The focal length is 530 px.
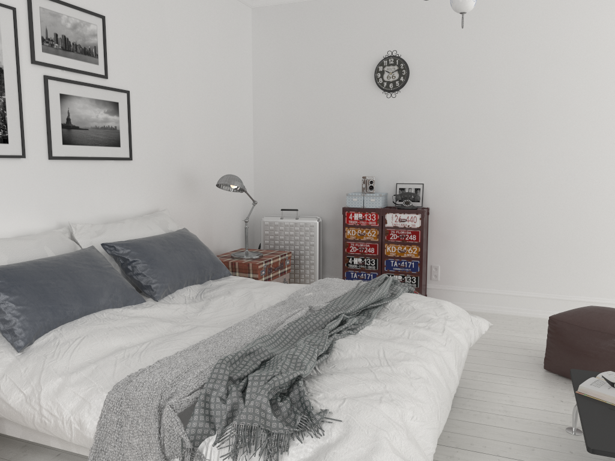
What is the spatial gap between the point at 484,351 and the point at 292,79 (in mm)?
3116

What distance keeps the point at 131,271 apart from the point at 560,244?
3486mm

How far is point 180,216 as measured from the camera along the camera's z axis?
4402 mm

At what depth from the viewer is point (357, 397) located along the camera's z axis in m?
1.87

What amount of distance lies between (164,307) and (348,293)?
1041 millimetres

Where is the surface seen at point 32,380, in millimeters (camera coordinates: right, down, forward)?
(-1084, 590, 2096)

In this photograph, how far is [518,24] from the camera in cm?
446

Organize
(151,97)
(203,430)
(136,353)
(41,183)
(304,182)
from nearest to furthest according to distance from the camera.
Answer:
(203,430)
(136,353)
(41,183)
(151,97)
(304,182)

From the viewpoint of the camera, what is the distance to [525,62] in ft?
14.7

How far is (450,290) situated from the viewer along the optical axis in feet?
16.1

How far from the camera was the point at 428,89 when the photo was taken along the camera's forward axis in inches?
189

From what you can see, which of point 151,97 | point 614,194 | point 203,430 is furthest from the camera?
point 614,194

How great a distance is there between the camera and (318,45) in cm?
514

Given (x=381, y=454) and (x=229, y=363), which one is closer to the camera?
(x=381, y=454)

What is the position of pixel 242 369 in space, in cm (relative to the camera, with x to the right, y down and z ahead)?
(-24, 51, 195)

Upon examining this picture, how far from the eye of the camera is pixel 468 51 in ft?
15.2

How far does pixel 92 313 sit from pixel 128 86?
6.05 ft

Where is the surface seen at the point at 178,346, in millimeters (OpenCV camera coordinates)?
(-556, 497, 2290)

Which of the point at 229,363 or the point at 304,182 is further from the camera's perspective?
the point at 304,182

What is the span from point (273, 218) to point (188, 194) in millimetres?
976

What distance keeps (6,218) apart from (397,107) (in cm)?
336

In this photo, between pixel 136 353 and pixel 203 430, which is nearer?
pixel 203 430

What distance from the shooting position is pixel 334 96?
5.14 metres
